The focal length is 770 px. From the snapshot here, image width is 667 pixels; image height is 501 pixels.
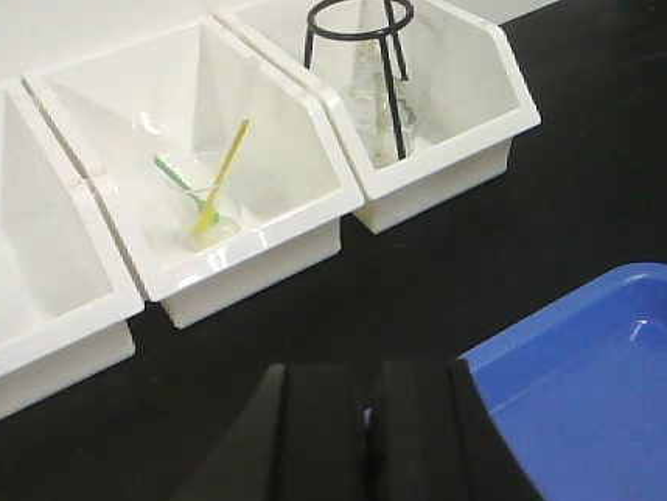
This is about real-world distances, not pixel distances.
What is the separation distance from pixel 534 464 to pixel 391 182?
209mm

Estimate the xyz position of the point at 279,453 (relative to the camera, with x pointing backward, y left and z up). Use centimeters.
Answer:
(-9.8, 0.7, -2.6)

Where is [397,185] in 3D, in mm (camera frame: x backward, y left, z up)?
(-528, -44, 45)

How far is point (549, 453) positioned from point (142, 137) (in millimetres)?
420

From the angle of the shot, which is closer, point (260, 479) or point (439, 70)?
point (260, 479)

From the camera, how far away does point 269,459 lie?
0.310ft

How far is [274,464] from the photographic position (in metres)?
0.10

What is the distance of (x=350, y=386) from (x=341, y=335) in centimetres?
39.1

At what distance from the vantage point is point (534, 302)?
19.93 inches

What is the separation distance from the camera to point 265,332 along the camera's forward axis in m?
0.52

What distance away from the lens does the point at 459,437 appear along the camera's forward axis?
9.9cm

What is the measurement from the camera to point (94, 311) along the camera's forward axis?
0.46 metres

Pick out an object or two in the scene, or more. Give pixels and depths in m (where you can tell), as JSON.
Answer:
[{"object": "green stick", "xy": [182, 182]}, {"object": "yellow stick", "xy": [221, 171], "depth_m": 0.531}]

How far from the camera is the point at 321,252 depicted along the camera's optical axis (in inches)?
21.84

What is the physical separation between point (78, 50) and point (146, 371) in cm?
27.0

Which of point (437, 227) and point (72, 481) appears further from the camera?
point (437, 227)

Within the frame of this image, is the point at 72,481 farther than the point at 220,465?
Yes

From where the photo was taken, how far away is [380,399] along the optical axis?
110 millimetres
